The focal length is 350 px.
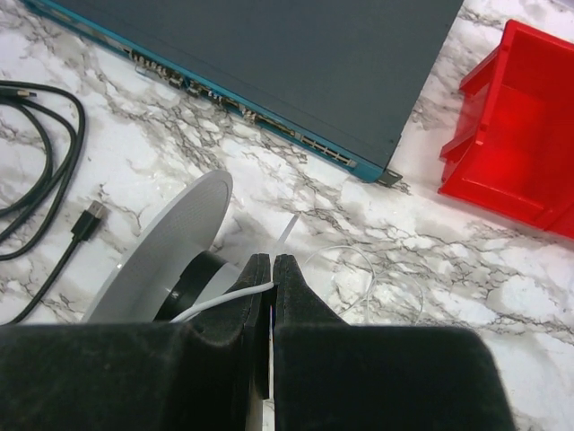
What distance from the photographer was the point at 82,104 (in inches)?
15.36

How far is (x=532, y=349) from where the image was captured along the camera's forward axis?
0.380 meters

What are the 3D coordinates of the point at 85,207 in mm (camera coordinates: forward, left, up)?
(373, 218, 10)

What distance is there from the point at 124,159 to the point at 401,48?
0.326 metres

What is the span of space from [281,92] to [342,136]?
78 mm

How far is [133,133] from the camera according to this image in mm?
389

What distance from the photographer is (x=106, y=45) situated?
39.5 centimetres

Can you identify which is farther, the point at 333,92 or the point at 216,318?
the point at 333,92

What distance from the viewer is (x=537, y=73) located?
1.281 ft

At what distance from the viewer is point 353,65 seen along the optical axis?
37.2 centimetres

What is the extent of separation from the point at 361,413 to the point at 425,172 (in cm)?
41.0

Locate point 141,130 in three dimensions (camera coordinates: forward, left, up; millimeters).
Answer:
(391, 165, 97)

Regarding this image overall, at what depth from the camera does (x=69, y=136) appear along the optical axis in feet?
1.259

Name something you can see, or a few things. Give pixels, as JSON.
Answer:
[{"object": "cable", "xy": [224, 298]}]

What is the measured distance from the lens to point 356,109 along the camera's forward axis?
36.4 cm

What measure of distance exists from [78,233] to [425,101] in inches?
16.25

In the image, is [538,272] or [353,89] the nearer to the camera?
[353,89]

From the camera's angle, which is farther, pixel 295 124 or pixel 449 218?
pixel 449 218
